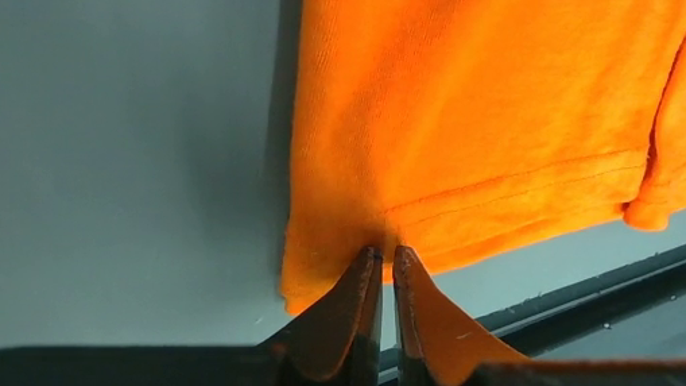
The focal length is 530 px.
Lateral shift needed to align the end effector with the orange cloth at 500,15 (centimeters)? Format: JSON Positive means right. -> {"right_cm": 2.6}
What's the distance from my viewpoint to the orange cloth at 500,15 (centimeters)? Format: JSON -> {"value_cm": 12.2}
